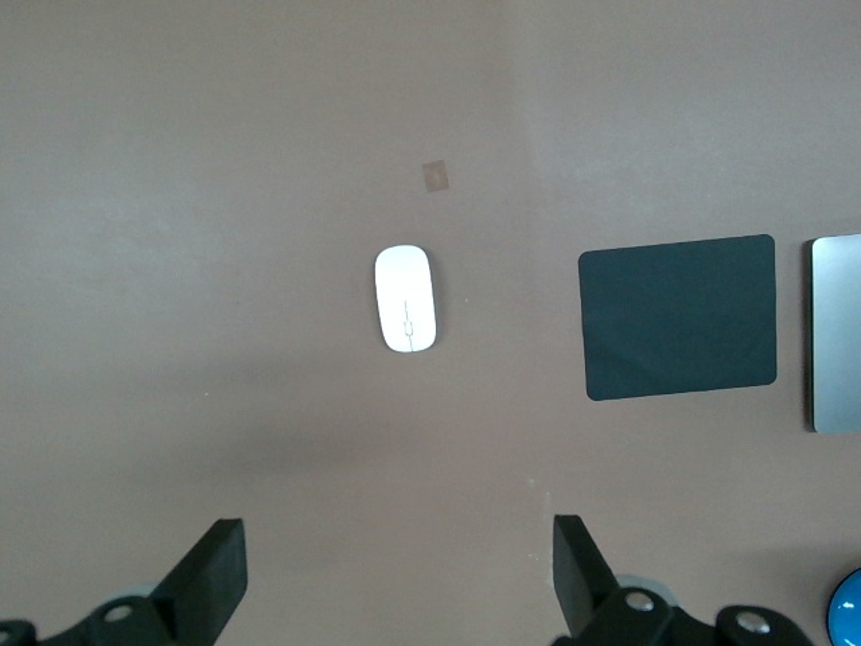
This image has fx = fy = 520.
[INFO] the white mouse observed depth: 54.5 centimetres
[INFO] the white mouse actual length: 11.3 centimetres
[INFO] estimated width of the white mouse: 5.7 centimetres
